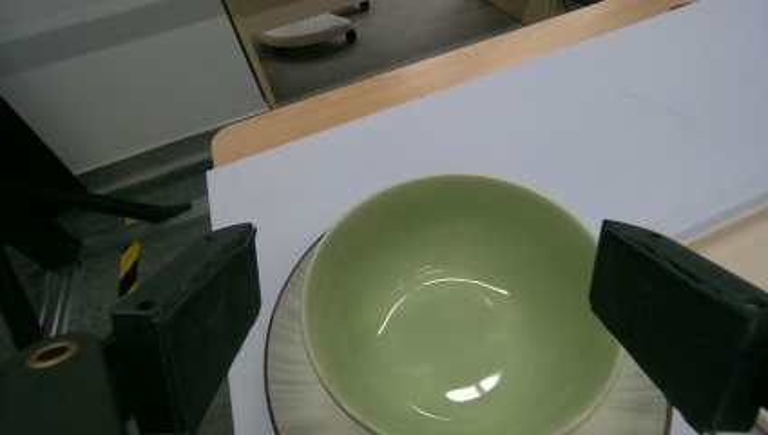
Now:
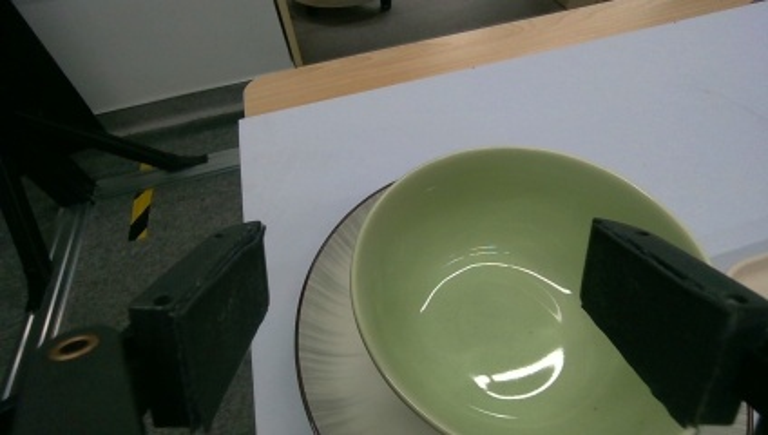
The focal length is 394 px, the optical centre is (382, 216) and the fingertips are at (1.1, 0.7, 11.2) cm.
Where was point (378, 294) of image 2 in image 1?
[332, 321]
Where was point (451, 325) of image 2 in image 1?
[409, 341]
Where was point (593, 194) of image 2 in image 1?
[522, 211]
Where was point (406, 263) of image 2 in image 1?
[360, 289]
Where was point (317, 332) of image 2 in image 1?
[285, 364]
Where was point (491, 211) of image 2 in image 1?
[436, 232]
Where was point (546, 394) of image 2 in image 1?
[494, 394]
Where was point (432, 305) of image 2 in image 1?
[390, 325]
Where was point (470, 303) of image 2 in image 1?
[424, 319]
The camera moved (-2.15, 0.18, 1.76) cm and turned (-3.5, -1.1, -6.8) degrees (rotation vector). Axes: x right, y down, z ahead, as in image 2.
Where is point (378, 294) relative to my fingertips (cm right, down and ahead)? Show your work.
In image 1: (332, 321)
Lens distortion: small
Without the rotation = (332, 321) rotated by (3.5, 1.1, 6.8) degrees = (330, 289)
Disparity in x = 330 - 378 = -48 px
Pixels from centre = 330 - 382 = -52 px
Depth = (focal length * move right - pixels from centre * move ahead) / disparity = (394 * (-2.15) - (-52) * 1.76) / (-48) = (-847.1 - (-91.52)) / (-48) = -755.58 / (-48) = 15.7 cm
Right of the camera = (x - centre x) * depth / focal length = (378 - 382) * 15.7 / 394 = -0.2 cm
Down from the camera = (y - centre y) * depth / focal length = (294 - 216) * 15.7 / 394 = 3.1 cm
Offset = (right, down, depth) - fingertips = (-0.2, 3.1, 15.7) - (1.1, 0.7, 11.2) = (-1.3, 2.4, 4.5) cm
Between the fingers? no
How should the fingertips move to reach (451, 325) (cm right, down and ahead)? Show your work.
In image 1: (409, 341)
Lens distortion: small
Without the rotation = (409, 341) rotated by (3.5, 1.1, 6.8) degrees = (403, 318)
Disparity in x = 403 - 451 = -48 px
Pixels from centre = 403 - 382 = 21 px
Depth = (focal length * move right - pixels from centre * move ahead) / disparity = (394 * (-2.15) - 21 * 1.76) / (-48) = (-847.1 - 36.96) / (-48) = -884.06 / (-48) = 18.4 cm
Right of the camera = (x - centre x) * depth / focal length = (451 - 382) * 18.4 / 394 = 3.2 cm
Down from the camera = (y - centre y) * depth / focal length = (325 - 216) * 18.4 / 394 = 5.1 cm
Offset = (right, down, depth) - fingertips = (3.2, 5.1, 18.4) - (1.1, 0.7, 11.2) = (2.1, 4.4, 7.2) cm
Between the fingers? no
